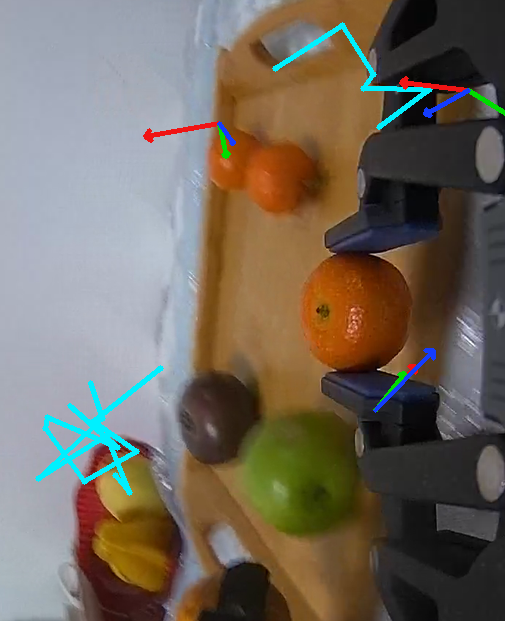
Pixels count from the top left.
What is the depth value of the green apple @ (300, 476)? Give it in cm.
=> 22.4 centimeters
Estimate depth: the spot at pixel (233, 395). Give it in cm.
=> 35.8 centimeters
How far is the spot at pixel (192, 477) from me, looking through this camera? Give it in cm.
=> 45.4 centimeters
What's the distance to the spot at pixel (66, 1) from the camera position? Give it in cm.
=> 65.7 centimeters
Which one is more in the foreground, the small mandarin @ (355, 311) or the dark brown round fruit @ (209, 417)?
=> the small mandarin
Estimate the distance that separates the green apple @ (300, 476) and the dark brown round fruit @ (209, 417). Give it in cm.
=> 13.8 centimeters
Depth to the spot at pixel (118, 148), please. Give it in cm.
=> 72.8 centimeters
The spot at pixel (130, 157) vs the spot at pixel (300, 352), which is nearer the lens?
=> the spot at pixel (300, 352)
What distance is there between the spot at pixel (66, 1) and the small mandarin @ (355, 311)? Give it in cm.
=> 74.3 centimeters
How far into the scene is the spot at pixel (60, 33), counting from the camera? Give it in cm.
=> 66.5 centimeters
